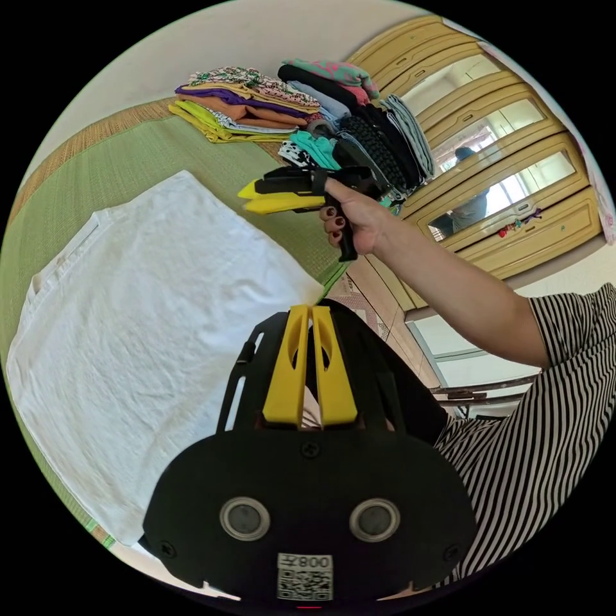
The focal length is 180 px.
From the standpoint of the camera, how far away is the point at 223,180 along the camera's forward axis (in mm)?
332

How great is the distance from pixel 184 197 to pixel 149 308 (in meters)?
0.226

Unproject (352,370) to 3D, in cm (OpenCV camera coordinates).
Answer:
(1.9, 2.6, 7.8)

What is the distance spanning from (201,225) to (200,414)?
0.304 m

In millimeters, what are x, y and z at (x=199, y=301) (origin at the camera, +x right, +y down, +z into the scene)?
(-166, -16, 239)

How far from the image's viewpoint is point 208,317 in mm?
239

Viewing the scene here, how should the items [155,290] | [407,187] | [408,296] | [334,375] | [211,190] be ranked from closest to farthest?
[334,375] < [155,290] < [211,190] < [407,187] < [408,296]

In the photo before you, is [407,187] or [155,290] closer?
[155,290]

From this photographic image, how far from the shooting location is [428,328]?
5.386 feet

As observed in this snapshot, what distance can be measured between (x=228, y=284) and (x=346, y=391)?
0.831ft

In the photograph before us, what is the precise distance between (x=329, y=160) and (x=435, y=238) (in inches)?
45.86

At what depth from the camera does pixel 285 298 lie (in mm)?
299

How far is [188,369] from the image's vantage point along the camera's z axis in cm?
20.8

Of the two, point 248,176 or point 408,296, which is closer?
point 248,176

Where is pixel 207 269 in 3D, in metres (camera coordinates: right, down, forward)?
(-0.165, -0.068, 0.255)

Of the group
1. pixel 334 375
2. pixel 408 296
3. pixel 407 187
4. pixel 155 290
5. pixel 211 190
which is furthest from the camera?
pixel 408 296

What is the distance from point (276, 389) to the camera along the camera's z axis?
0.070m

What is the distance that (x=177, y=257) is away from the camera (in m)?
0.235

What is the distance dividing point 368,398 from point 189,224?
35.9 cm

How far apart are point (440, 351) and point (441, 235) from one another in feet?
4.131

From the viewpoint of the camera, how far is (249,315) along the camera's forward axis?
10.53 inches

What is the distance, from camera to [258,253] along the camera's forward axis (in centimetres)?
30.0

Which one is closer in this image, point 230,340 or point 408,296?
point 230,340
